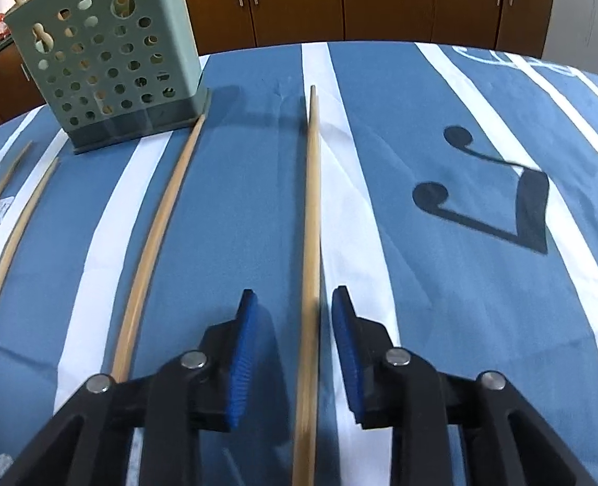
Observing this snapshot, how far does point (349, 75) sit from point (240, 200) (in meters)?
0.166

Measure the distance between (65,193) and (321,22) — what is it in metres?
1.292

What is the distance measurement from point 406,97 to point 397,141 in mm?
65

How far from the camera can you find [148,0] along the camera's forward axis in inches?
5.43

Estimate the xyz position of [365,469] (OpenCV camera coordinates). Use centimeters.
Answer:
(2.4, 8.2, 9.3)

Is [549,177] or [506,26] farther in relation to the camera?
[506,26]

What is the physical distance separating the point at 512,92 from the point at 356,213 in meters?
0.233

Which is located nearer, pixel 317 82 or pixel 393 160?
pixel 393 160

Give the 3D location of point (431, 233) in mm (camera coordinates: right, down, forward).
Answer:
(66, -4, 150)

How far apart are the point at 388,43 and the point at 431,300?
304mm

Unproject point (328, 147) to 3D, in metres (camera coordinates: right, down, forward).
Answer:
(0.019, -0.059, 0.194)

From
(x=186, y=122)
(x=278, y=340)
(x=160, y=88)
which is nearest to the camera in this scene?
(x=278, y=340)

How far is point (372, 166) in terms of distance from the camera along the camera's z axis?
181mm

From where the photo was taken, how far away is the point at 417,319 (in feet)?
0.412

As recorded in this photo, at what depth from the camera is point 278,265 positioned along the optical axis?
0.482ft

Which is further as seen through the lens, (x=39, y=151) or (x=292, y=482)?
(x=39, y=151)

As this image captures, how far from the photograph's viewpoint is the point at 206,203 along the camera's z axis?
0.569 feet

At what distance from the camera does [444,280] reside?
0.441 ft

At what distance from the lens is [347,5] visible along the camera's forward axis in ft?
3.419

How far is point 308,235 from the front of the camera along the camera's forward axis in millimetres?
154

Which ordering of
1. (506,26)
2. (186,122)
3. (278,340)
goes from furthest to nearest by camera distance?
(506,26)
(186,122)
(278,340)

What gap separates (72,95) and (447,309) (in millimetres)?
282

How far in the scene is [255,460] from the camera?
0.322 feet
